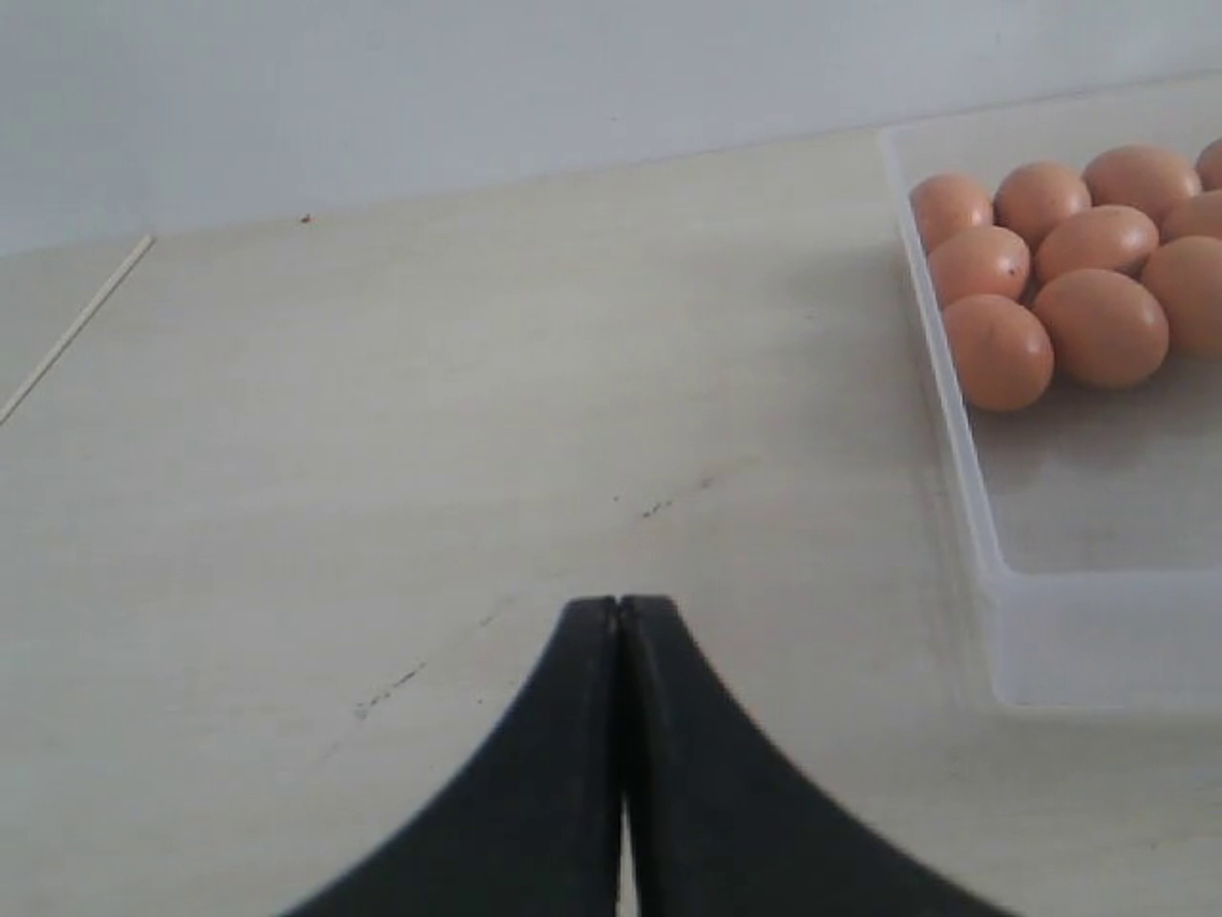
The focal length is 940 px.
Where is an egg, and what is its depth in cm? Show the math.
Position in the image: (1104, 323)
Opposite edges: (1079, 269), (1131, 386)
Size in pixels = sqrt((1131 - 1079)**2 + (386 - 269)**2) = 128 px
Real size ~ 4.9 cm
Distance = focal length * real size / size in pixels = 940 * 4.9 / 128 = 36.0 cm
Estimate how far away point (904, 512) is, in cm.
35.2
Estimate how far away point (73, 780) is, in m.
0.31
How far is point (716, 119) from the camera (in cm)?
63.4
